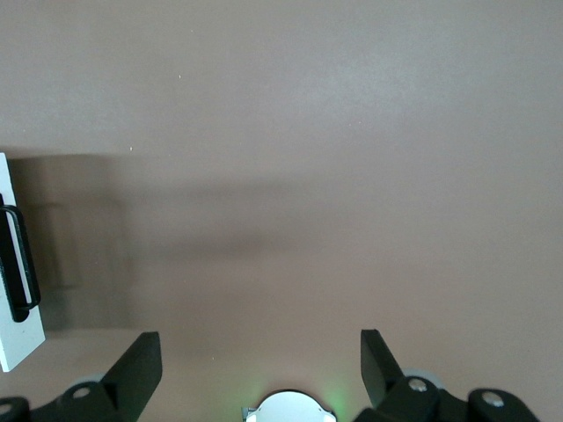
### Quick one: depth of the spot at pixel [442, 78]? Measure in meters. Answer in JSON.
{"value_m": 0.544}

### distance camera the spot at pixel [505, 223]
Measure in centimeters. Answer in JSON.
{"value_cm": 59.4}

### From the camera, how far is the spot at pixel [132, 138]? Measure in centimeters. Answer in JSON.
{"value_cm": 60.1}

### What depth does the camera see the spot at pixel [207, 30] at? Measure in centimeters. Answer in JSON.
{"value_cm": 55.0}

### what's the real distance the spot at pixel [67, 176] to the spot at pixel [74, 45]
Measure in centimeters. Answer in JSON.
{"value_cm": 22.8}

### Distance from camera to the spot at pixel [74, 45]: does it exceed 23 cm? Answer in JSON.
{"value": true}

